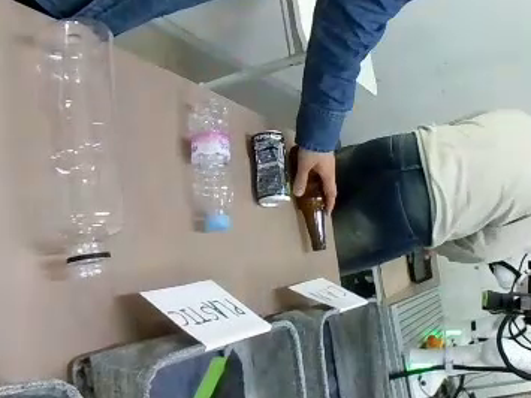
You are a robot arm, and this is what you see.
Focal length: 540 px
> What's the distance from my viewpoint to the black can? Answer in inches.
about 31.9 in
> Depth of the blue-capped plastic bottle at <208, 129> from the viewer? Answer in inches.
about 26.3 in
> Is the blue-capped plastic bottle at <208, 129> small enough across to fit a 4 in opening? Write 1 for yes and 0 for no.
1
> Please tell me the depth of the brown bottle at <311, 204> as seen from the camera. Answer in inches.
about 36.5 in
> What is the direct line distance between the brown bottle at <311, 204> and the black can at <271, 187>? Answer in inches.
about 5.1 in
